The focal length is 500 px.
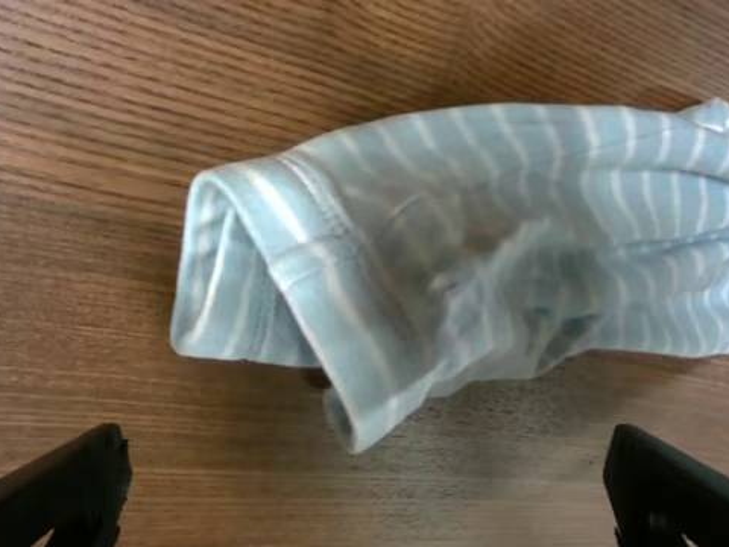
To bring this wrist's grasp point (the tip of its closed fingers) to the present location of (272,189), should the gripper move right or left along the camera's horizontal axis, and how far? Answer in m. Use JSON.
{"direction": "left", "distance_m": 0.023}

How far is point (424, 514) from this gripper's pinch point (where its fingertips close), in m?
0.131

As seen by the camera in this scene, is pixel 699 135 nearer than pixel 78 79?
No

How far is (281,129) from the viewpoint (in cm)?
13.1

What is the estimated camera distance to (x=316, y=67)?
127mm

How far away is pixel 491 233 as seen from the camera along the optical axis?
5.95 inches

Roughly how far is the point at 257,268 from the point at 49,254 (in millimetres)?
53

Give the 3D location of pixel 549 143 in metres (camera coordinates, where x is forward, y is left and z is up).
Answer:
(0.144, -0.054, 0.038)

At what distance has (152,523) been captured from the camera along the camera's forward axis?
0.170 m

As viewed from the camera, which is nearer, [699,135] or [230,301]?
[230,301]

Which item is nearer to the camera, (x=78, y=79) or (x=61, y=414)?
(x=78, y=79)

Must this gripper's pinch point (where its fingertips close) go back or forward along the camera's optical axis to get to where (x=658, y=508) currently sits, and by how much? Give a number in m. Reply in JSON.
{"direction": "back", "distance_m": 0.017}

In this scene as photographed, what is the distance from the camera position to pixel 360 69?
5.14 inches

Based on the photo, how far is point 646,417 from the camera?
0.723 feet

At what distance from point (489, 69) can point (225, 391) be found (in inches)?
4.96

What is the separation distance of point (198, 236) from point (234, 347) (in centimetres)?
3.5

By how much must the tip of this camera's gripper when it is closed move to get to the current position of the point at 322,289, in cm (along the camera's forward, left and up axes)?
(3.7, 1.2, 3.0)

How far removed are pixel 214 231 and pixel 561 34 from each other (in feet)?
0.371

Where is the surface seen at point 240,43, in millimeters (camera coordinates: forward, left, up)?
(121, 30, 56)

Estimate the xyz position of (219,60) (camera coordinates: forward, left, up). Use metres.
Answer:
(0.121, 0.036, 0.052)

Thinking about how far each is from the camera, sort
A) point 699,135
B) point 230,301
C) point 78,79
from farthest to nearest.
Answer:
point 699,135 → point 230,301 → point 78,79

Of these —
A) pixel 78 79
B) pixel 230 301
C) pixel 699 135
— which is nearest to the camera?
pixel 78 79

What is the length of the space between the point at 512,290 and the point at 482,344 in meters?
0.020

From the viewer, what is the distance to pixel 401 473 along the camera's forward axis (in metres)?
0.192

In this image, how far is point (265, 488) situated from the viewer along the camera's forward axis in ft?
0.580

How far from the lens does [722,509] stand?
0.064 m

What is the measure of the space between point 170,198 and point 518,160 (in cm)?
9.8
